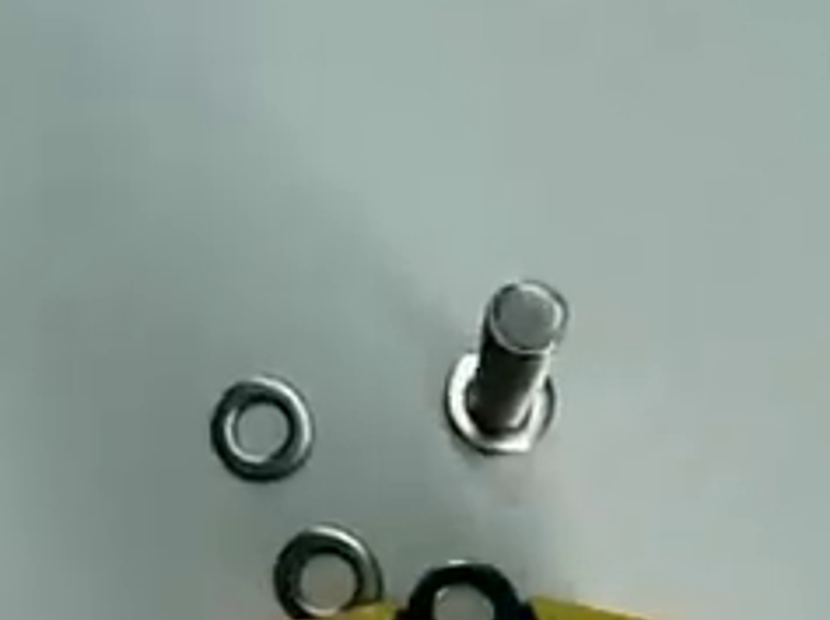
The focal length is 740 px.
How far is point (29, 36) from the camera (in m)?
0.17
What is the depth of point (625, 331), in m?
0.14
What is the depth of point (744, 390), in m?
0.14
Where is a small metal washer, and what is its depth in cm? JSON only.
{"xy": [260, 390], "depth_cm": 13.8}
